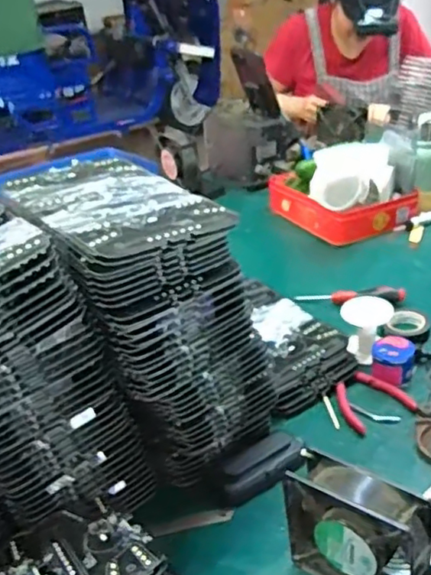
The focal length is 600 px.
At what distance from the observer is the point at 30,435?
53.6 centimetres

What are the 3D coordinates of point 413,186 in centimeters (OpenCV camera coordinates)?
(37.0, -18.8, 113.1)

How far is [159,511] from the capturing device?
62.9 cm

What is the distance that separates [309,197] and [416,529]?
0.805 metres

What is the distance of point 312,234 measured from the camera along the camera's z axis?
1.149 metres

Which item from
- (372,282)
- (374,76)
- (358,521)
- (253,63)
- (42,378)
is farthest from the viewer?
(374,76)

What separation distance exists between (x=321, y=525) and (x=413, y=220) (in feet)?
2.526

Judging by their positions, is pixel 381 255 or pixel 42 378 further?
pixel 381 255

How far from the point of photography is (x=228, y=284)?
0.565m

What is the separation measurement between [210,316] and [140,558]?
22.0 cm

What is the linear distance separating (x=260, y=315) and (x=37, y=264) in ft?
1.330

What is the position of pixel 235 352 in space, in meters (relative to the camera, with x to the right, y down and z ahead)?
(0.021, 0.066, 0.612)

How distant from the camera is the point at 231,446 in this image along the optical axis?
0.658 meters

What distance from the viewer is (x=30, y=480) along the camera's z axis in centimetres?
55.5

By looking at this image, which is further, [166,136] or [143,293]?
[166,136]

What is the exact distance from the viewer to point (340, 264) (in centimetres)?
108.7

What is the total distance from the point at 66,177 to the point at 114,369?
207mm

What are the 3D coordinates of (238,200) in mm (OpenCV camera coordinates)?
(51, -180, 1322)

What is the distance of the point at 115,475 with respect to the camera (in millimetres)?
606

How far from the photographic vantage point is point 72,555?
49.8cm

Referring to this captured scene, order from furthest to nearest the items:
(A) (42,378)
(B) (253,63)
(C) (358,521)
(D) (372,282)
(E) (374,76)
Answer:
(E) (374,76)
(B) (253,63)
(D) (372,282)
(A) (42,378)
(C) (358,521)

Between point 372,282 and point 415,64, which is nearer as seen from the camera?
point 372,282

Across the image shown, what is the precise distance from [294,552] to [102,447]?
0.209m
